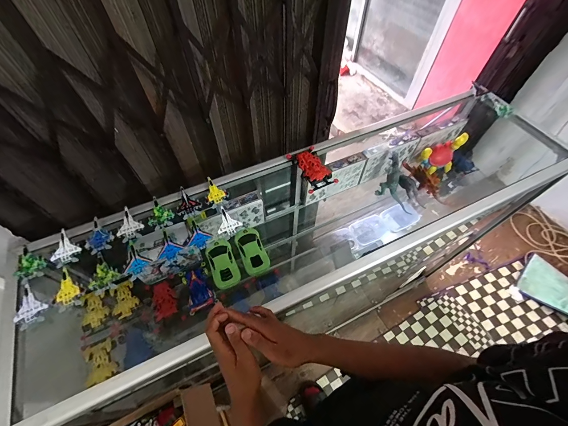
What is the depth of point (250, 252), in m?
0.832
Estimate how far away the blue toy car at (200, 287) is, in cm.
79.3
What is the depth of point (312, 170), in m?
0.718
